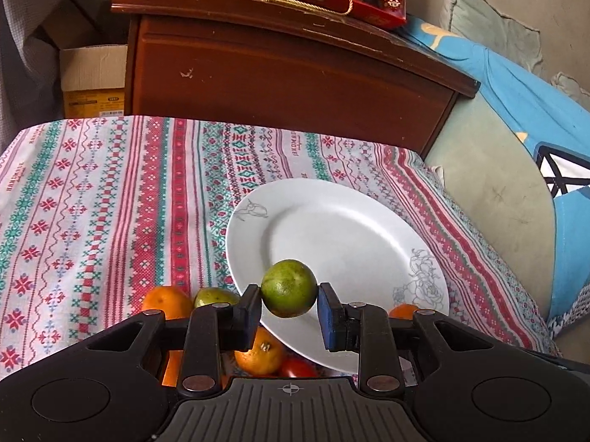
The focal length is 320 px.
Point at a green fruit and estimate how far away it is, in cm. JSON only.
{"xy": [290, 283], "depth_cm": 14.3}
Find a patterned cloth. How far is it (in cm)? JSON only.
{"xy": [90, 212], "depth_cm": 22.8}
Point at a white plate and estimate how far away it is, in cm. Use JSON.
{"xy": [355, 245], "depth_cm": 28.8}
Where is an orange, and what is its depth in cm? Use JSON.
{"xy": [264, 359], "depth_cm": 17.2}
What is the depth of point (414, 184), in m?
0.413
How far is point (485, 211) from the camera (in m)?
0.382
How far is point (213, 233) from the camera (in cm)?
25.4
